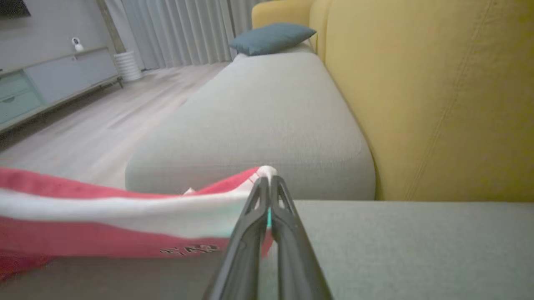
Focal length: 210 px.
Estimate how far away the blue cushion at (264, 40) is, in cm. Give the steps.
True size: about 50.9 cm
Edges: (235, 49), (309, 28)
Size in the image = sqrt((309 - 235)^2 + (49 - 28)^2) = 77 px
Depth = focal length * true size / size in the image = 210 * 50.9 / 77 = 138.8 cm
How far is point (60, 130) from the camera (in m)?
1.636
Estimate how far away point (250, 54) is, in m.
1.286
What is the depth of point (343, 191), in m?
0.394
